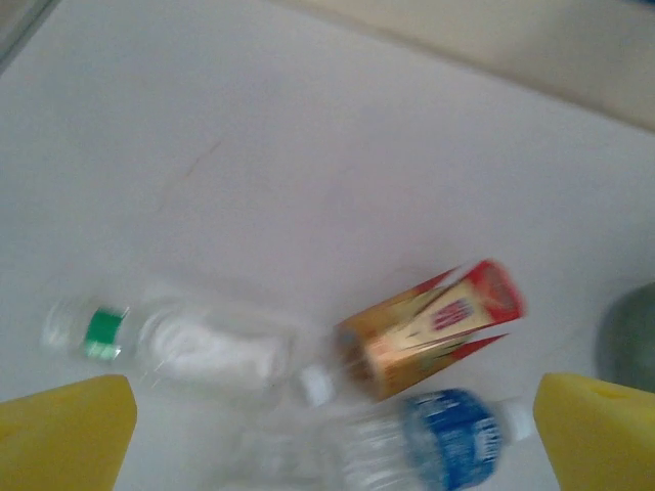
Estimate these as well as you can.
Question: Of the two sideways gaps around the red-labelled bottle at (430, 327), is the gap to the left border the larger one?
a) yes
b) no
Answer: a

Question: Where would you grab the blue-labelled bottle at (440, 440), its right or left side, to pull it in toward the middle of the image?
a) right
b) left
Answer: b

Question: If this photo were flipped upside down, would the red-labelled bottle at (430, 327) appear below the blue-labelled bottle at (440, 440)?
a) yes
b) no
Answer: a

